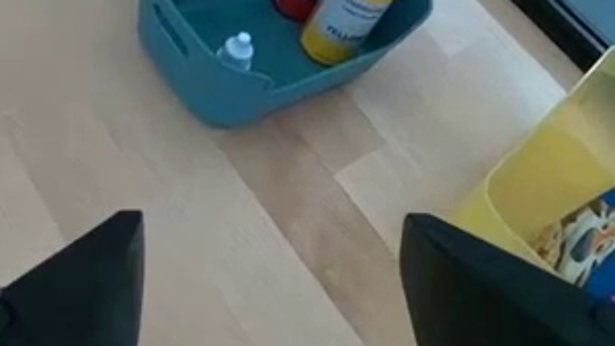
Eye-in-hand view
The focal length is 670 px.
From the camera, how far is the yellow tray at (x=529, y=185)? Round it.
42 cm

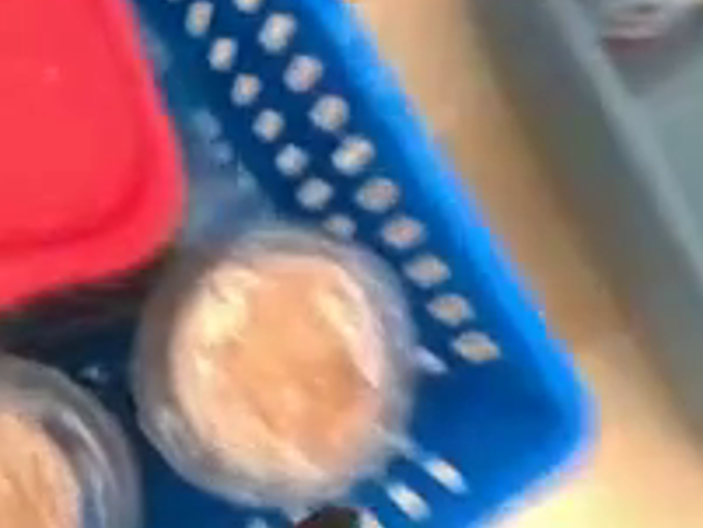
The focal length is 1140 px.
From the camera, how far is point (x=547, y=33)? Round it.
18 cm

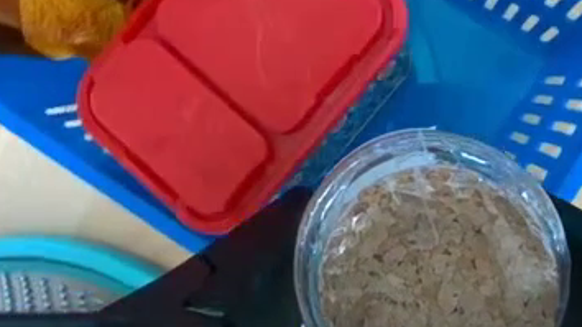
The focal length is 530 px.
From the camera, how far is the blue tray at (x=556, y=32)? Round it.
15 cm

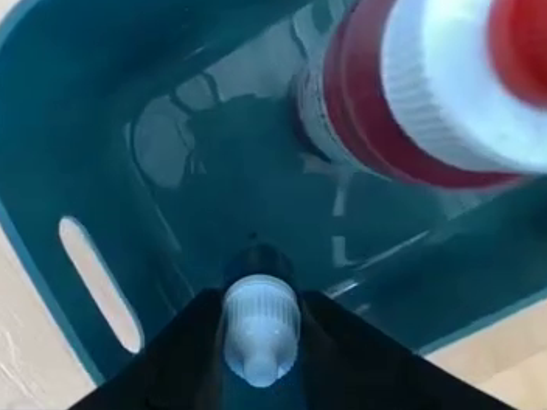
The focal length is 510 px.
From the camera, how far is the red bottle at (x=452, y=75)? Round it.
5 cm

